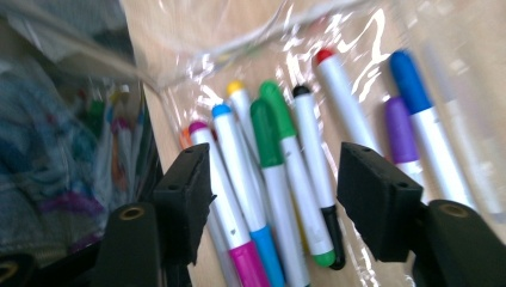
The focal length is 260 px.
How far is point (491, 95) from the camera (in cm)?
19.3
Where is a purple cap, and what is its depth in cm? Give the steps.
Position in the image: (402, 146)
Endpoints: (391, 98), (406, 162)
Size in pixels = √((406 − 391)² + (162 − 98)²) = 66 px
Physical size ≈ 4.7 cm
Distance from the camera = focal length × physical size / size in pixels = 260 × 4.7 / 66 = 18.5 cm
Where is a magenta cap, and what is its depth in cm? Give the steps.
Position in the image: (245, 255)
Endpoints: (238, 272), (260, 263)
Size in pixels = √((260 − 238)² + (272 − 263)²) = 24 px
Physical size ≈ 1.6 cm
Distance from the camera = focal length × physical size / size in pixels = 260 × 1.6 / 24 = 17.3 cm
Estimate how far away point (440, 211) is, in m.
0.066
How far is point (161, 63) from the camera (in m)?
0.209
